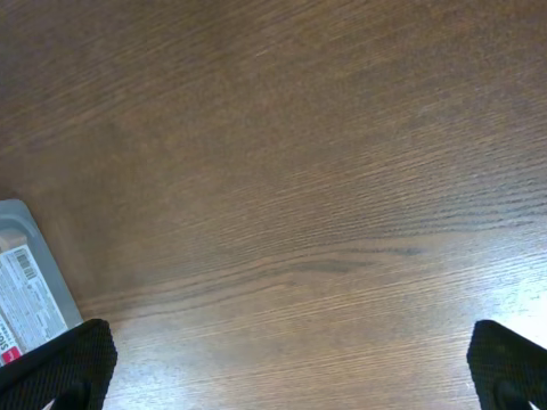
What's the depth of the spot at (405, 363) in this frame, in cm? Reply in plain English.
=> Approximately 28.7 cm.
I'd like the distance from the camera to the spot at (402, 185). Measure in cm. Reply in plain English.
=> I'd say 25.6 cm.
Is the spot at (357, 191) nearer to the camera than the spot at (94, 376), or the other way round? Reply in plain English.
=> The closer one is the spot at (94, 376).
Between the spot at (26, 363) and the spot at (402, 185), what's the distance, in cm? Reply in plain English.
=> Somewhere around 23.5 cm.
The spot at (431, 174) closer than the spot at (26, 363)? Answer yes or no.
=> No.
